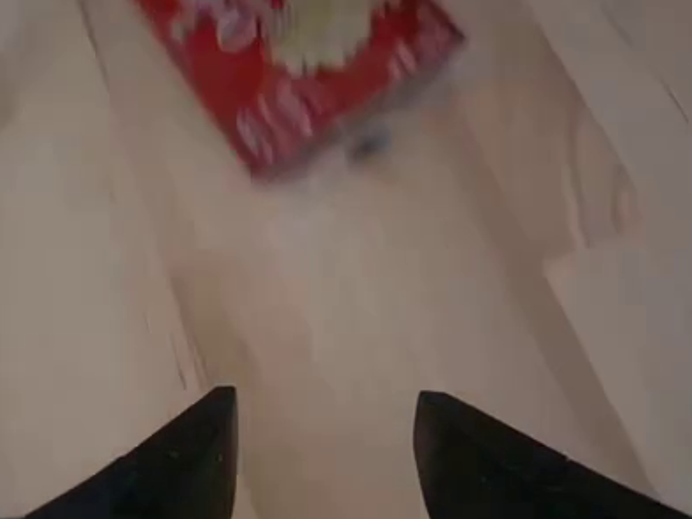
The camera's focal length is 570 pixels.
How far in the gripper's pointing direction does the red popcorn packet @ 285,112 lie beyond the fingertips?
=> Still 6.3 inches.
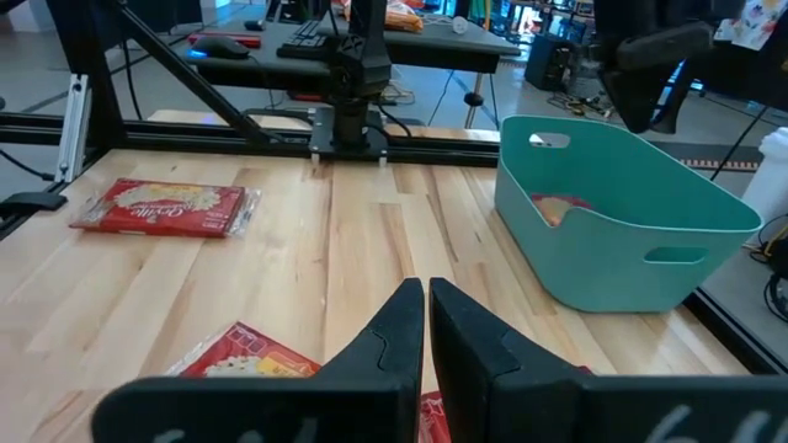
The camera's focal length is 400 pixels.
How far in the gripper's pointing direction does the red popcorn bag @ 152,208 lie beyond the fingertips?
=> Still 13.2 inches.
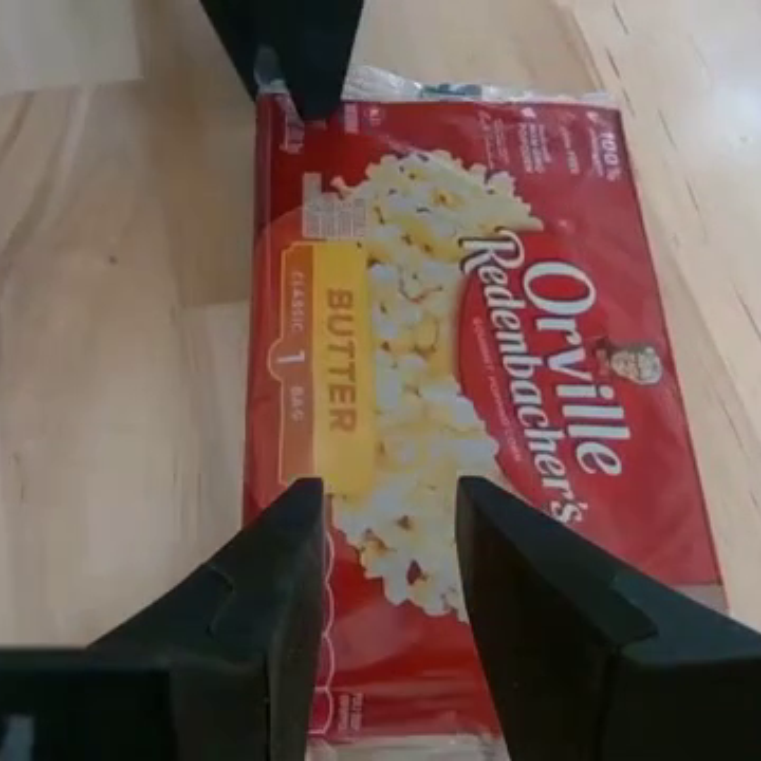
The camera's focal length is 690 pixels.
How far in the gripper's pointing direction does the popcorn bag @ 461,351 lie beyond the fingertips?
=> Still 1.9 inches.
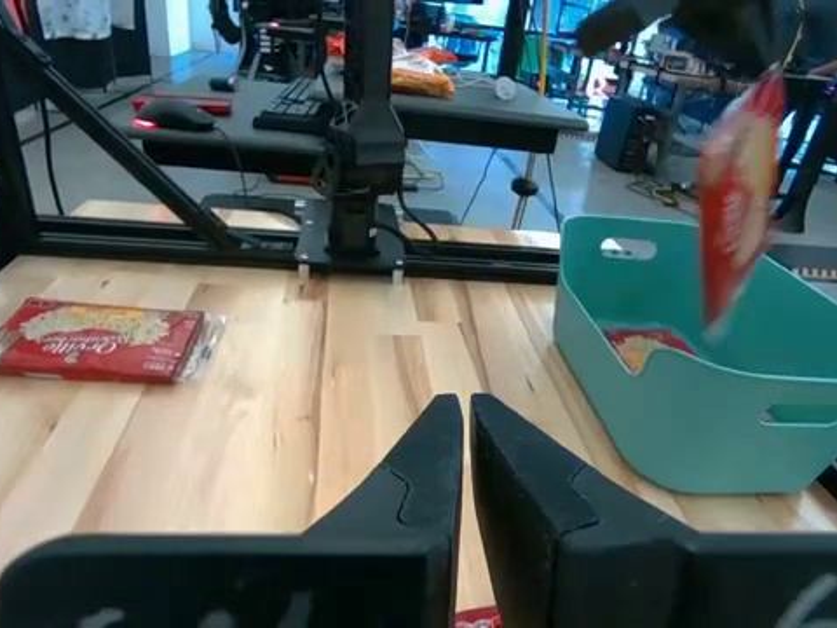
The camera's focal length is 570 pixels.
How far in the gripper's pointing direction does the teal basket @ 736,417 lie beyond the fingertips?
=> Still 8.6 inches.
